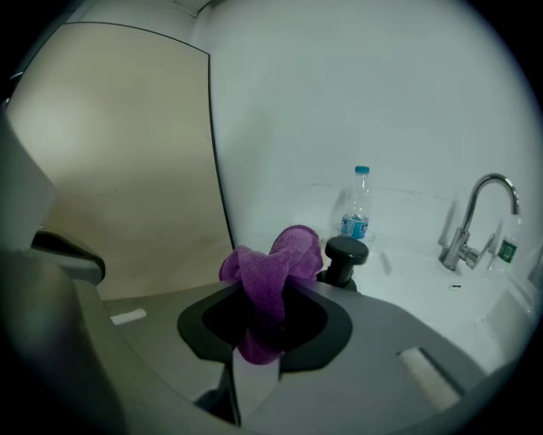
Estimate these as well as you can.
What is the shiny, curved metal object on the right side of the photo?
It is a tap.
Quick one: depth of the surface at (338, 188) (millimeters)? Reply in plain English.
Looking through the camera, the surface at (338, 188) is about 336 mm away.
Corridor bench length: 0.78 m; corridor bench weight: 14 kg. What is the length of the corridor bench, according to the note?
0.78 m
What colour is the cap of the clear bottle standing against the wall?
Blue
For this photo, is the surface at (367, 174) or the cloth near (269, 273) closer to the camera? Reply in plain English.
Between the surface at (367, 174) and the cloth near (269, 273), the lens is nearest to the cloth near (269, 273).
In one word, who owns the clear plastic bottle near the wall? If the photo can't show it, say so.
Unknown
